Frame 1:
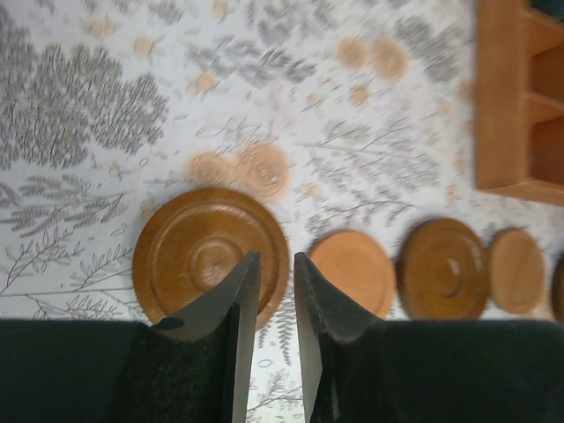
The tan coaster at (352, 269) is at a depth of 11.1 inches.
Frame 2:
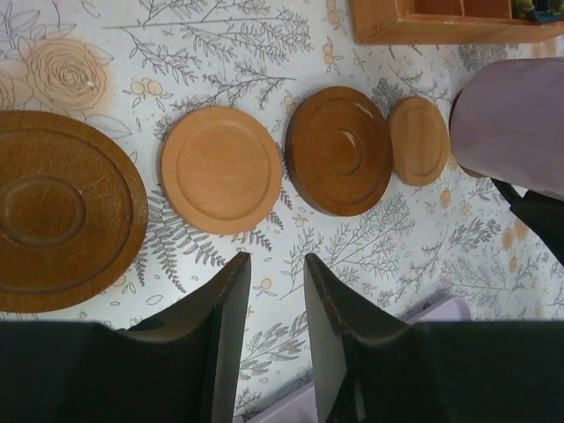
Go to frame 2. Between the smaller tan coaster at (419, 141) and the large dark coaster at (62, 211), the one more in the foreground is the large dark coaster.
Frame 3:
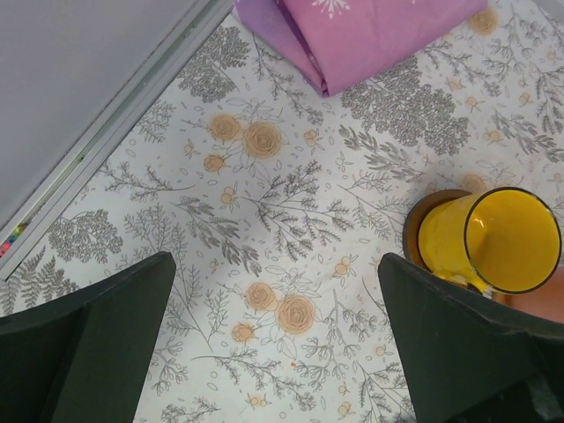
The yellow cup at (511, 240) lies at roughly 12.9 inches from the camera.
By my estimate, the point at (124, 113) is 13.5 inches from the camera.
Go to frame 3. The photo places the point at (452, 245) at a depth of 11.5 inches.
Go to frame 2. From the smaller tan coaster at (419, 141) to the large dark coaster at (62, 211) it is 12.2 inches.
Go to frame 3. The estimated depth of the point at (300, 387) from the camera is 13.4 inches.
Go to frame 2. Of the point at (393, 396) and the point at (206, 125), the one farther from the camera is the point at (206, 125).
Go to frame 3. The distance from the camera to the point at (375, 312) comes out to 14.0 inches.
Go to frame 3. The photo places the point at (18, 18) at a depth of 8.4 inches.
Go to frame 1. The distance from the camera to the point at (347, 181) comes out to 11.6 inches.
